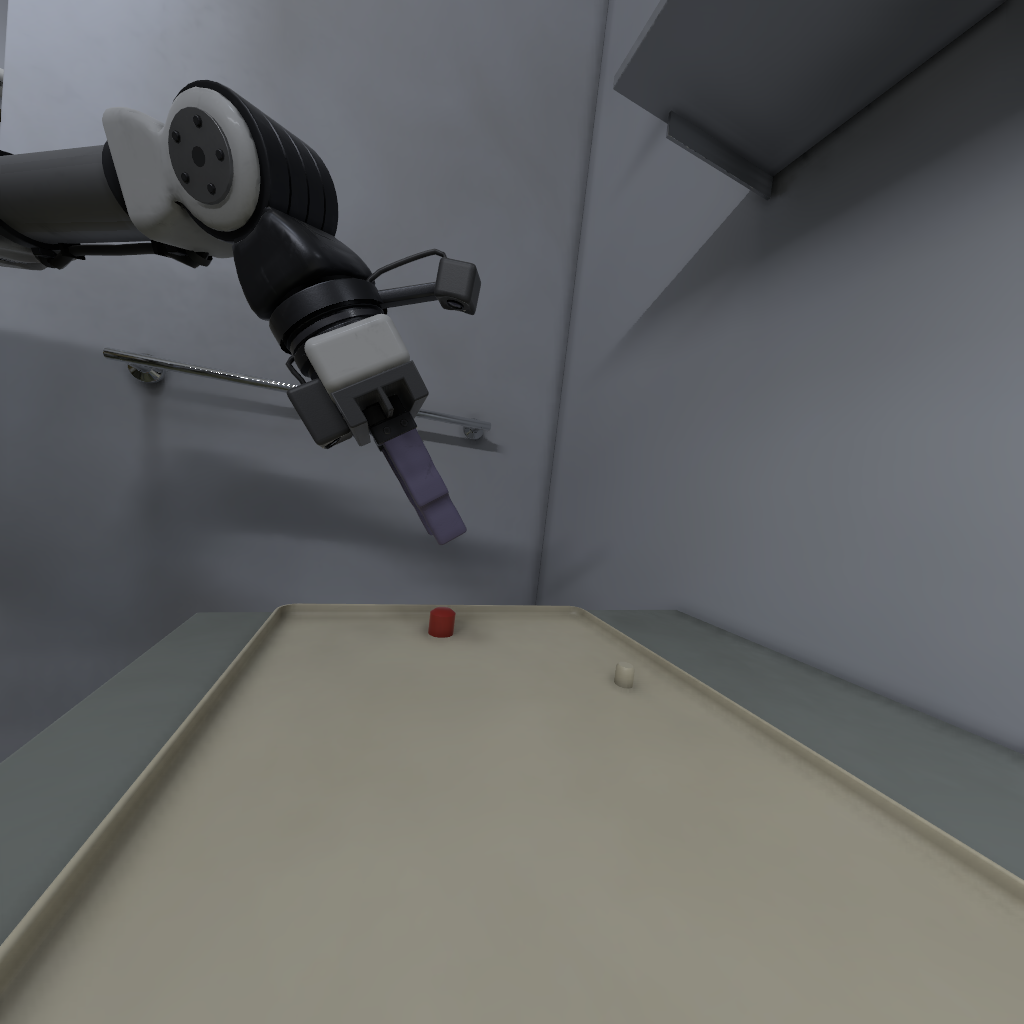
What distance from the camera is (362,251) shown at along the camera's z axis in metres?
0.723

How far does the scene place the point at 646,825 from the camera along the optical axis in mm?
147

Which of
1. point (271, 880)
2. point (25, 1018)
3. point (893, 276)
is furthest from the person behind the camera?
point (893, 276)

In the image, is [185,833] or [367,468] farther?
[367,468]

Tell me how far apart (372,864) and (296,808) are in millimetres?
39

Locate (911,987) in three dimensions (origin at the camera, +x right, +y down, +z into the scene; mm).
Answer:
(113, 135, 103)

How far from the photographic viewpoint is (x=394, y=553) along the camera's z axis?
790 mm

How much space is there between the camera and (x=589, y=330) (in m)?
0.813

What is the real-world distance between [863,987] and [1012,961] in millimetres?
58

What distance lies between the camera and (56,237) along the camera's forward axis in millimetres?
253

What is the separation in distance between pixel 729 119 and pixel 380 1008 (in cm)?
67.0

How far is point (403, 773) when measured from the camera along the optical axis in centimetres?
15.9

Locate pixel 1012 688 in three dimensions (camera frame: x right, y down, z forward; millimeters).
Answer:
(344, 121, 251)

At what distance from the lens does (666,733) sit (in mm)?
211

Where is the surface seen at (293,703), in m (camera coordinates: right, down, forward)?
(-0.118, 0.104, 0.198)

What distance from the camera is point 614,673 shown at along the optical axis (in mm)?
280

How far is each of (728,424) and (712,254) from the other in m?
0.259

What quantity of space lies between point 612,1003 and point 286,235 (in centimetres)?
32.0

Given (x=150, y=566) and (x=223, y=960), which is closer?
(x=223, y=960)

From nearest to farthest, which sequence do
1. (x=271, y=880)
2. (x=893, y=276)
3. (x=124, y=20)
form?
(x=271, y=880)
(x=893, y=276)
(x=124, y=20)

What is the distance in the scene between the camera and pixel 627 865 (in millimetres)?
129

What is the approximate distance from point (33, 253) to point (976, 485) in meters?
0.717

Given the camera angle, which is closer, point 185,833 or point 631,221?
point 185,833
